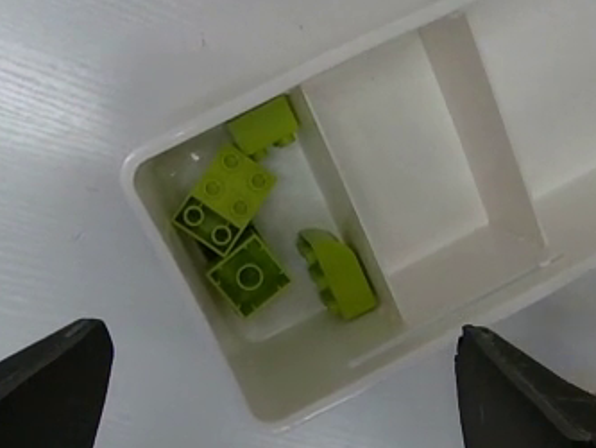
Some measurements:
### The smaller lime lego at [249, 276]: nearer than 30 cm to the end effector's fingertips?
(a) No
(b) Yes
(b)

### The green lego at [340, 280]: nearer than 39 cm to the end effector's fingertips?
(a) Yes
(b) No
(a)

